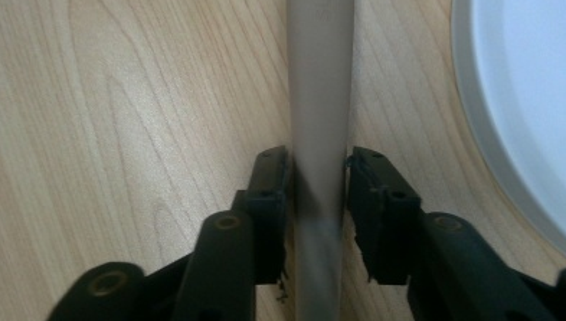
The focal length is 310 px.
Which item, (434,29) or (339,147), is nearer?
(339,147)

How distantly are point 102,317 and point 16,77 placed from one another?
11.0cm

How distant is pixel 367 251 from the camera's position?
79 mm

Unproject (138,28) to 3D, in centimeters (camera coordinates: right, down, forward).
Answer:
(-5.3, -4.9, 11.6)

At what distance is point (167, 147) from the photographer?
11.4 centimetres

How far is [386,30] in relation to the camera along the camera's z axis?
0.385ft

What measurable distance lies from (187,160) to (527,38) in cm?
12.8

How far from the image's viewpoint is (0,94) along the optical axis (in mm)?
115

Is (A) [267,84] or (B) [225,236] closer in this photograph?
(B) [225,236]

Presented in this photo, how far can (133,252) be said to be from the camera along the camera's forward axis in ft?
0.370

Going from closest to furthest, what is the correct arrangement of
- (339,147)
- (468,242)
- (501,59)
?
(468,242) → (339,147) → (501,59)

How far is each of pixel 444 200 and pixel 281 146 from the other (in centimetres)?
6.4

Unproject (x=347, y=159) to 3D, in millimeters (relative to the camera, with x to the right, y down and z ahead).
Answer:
(19, 0, 92)

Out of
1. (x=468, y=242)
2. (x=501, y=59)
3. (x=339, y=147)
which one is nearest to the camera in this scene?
(x=468, y=242)

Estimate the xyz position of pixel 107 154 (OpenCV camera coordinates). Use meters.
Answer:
(-0.064, -0.002, 0.114)

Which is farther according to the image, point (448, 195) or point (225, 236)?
point (448, 195)

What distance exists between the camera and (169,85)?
0.379 feet

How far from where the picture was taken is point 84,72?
115 mm

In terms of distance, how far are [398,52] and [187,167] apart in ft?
0.293

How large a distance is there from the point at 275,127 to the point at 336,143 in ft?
0.117

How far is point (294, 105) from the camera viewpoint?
8.7 centimetres

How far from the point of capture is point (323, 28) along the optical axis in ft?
0.269

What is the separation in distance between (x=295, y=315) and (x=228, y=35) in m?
0.100
